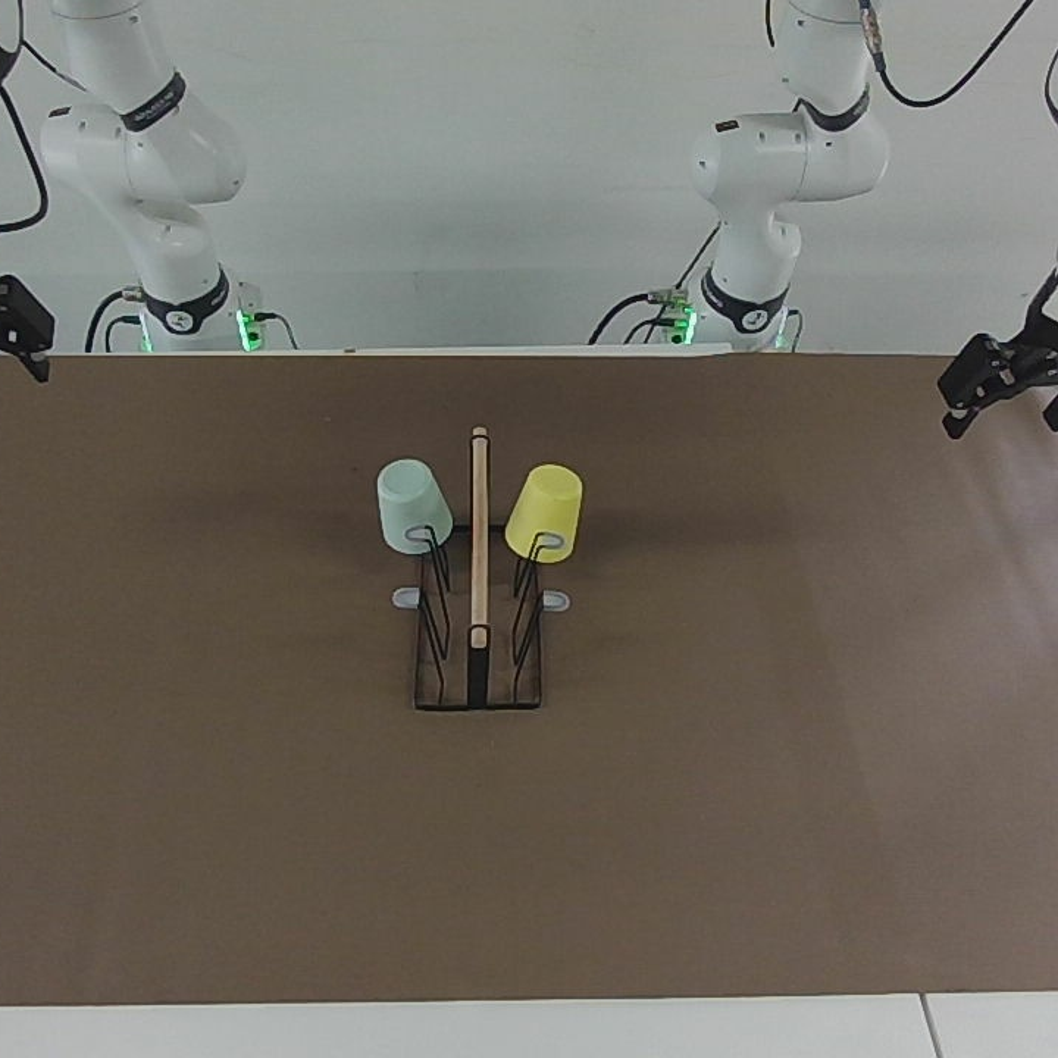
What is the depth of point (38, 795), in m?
0.883
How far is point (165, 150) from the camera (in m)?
1.074
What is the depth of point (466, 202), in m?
1.764
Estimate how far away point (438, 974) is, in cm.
79.5
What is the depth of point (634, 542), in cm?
107.4
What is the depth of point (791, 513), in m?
1.096
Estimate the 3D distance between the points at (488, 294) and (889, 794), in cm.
136.4
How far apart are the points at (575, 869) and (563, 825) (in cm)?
4.2
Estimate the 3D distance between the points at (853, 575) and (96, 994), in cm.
88.3
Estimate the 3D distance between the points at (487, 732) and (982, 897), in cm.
48.7
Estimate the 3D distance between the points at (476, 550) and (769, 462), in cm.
48.5
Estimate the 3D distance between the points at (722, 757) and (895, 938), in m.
0.215
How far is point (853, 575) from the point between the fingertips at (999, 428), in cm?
30.6
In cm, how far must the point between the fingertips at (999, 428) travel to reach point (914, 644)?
31.0
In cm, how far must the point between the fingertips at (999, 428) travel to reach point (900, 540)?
32.5
